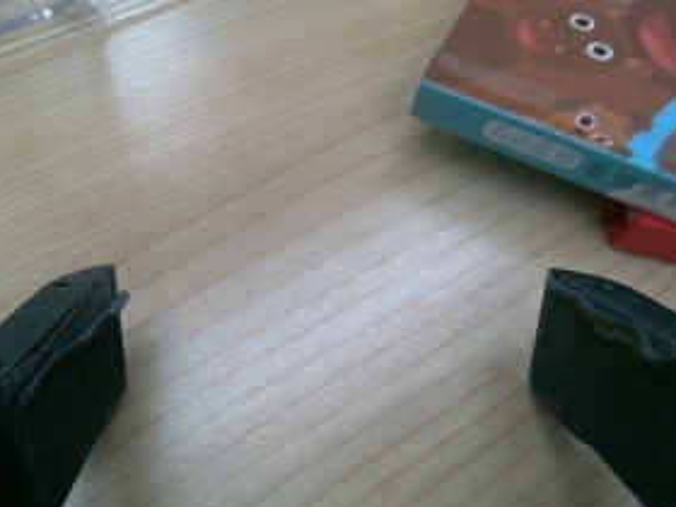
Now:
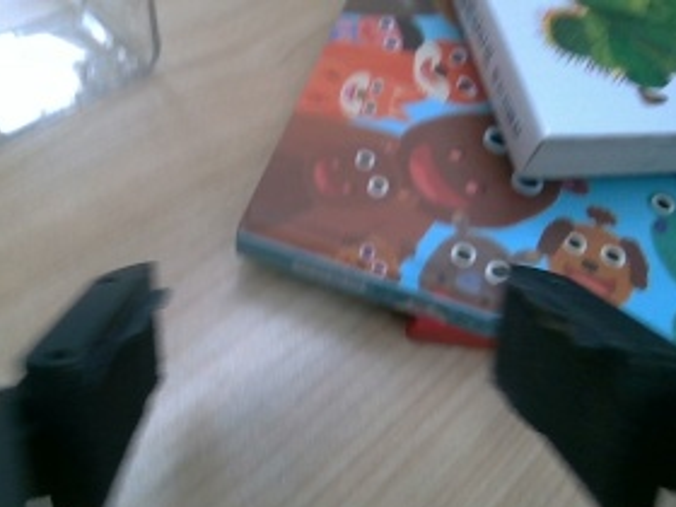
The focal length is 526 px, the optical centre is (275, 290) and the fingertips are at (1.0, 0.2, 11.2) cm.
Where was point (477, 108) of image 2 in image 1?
out of view
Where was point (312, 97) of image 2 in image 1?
out of view
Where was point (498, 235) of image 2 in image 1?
out of view
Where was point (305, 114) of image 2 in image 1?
out of view
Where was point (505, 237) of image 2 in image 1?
out of view
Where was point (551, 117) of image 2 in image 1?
out of view
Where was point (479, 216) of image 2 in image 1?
out of view
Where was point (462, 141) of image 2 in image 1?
out of view
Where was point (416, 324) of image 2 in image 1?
[628, 227]
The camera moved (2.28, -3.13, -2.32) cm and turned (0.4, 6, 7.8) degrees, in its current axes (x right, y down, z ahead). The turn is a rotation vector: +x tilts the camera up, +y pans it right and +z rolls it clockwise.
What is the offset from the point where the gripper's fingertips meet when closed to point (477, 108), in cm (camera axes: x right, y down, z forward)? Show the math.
In image 1: out of view, so can't triangulate
Depth ≈ 16.0 cm
Right of the camera = (x - centre x) · depth / focal length = (477 - 275) · 16.0 / 526 = 6.1 cm
Down from the camera = (y - centre y) · depth / focal length = (108 - 290) · 16.0 / 526 = -5.5 cm
Offset = (right, down, depth) - fingertips = (6.1, -5.5, 16.0) - (1.0, 0.2, 11.2) = (5.1, -5.7, 4.8) cm
Between the fingers? no
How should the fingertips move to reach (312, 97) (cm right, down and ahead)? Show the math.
In image 1: out of view, so can't triangulate
Depth ≈ 15.9 cm
Right of the camera = (x - centre x) · depth / focal length = (312 - 275) · 15.9 / 526 = 1.1 cm
Down from the camera = (y - centre y) · depth / focal length = (97 - 290) · 15.9 / 526 = -5.8 cm
Offset = (right, down, depth) - fingertips = (1.1, -5.8, 15.9) - (1.0, 0.2, 11.2) = (0.1, -6.0, 4.7) cm
Between the fingers? no
